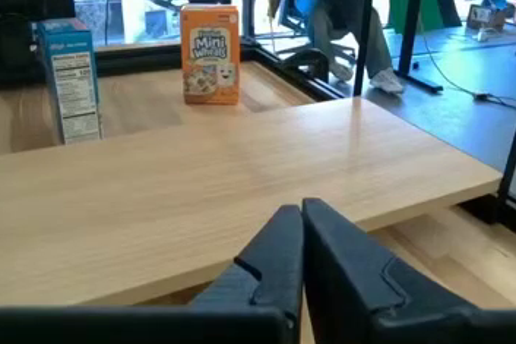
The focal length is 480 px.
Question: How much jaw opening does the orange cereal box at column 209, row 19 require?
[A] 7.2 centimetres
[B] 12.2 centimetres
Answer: A

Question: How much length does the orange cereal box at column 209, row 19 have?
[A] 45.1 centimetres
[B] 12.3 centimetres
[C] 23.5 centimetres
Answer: B

